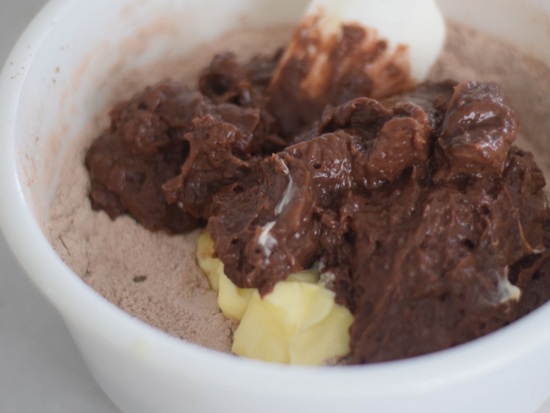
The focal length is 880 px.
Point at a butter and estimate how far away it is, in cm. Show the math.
Pixel: (280, 315)
Edges: (197, 264), (347, 349)
Size in pixels = sqrt((347 - 197)^2 + (349 - 264)^2) = 172 px
Real size: about 4.9 cm
Depth = focal length * real size / size in pixels = 880 * 4.9 / 172 = 25.1 cm
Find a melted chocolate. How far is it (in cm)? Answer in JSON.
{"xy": [344, 195], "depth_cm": 25.7}
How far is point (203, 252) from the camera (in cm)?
28.0
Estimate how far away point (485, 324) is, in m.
0.237
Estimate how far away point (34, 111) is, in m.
0.273
